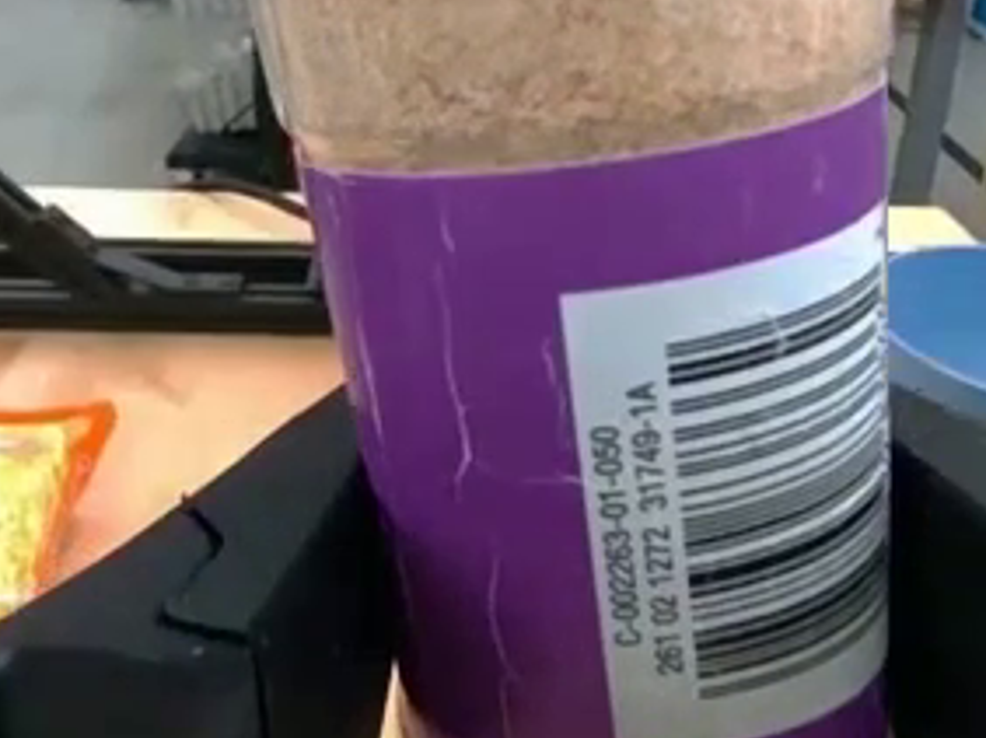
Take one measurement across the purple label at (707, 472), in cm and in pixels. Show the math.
True size ≈ 3.5 cm
Edge pixels: (384, 518), (883, 448)
Size in pixels = √((883 - 384)² + (518 - 448)²) = 504 px
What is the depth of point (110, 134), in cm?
296.4
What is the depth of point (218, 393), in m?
0.545
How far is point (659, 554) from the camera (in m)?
0.073
